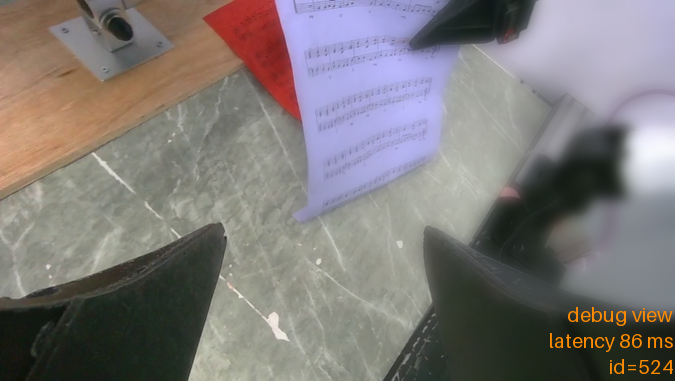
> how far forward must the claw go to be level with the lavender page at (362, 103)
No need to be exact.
Around 222 mm to go.
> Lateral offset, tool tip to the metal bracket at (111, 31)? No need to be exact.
Roughly 254 mm left for the metal bracket at (111, 31).
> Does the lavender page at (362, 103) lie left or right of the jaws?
Should be right.
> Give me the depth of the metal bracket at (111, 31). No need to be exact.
That's 389 mm.
